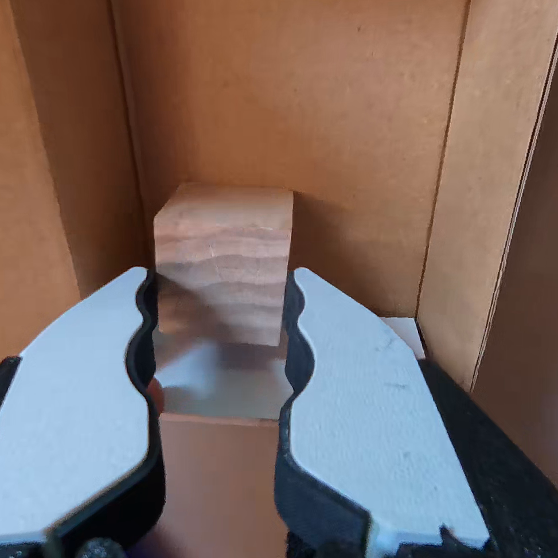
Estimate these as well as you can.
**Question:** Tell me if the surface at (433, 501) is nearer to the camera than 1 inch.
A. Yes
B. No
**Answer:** B

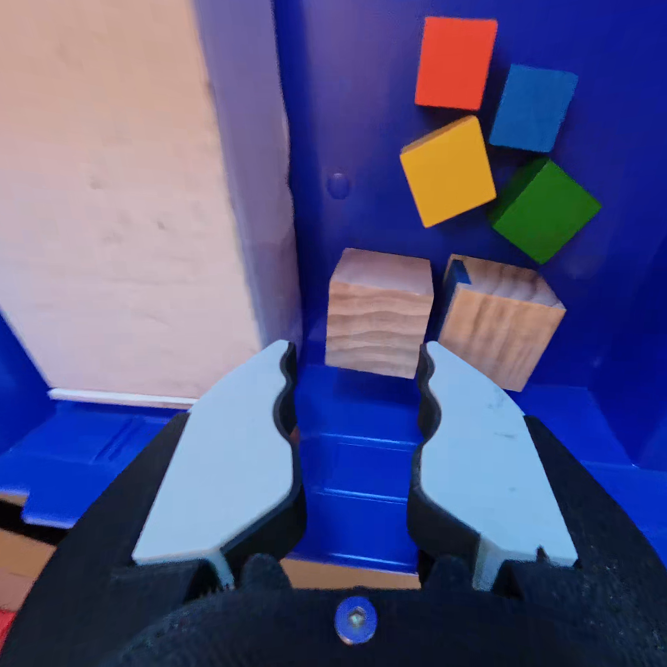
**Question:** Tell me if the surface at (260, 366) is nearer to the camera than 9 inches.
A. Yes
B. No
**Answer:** A

